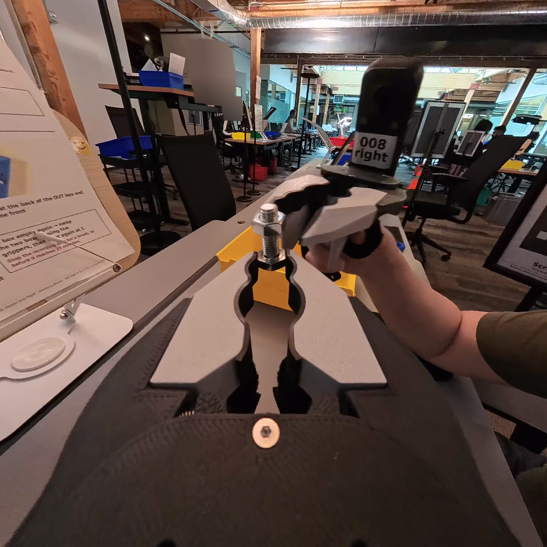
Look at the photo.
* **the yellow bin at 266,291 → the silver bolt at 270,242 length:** 36.4 centimetres
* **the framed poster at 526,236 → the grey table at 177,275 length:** 93.3 centimetres
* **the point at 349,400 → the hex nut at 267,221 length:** 8.7 centimetres
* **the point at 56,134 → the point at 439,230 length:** 368.0 centimetres
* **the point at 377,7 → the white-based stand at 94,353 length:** 630.6 centimetres
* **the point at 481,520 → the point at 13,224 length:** 41.2 centimetres
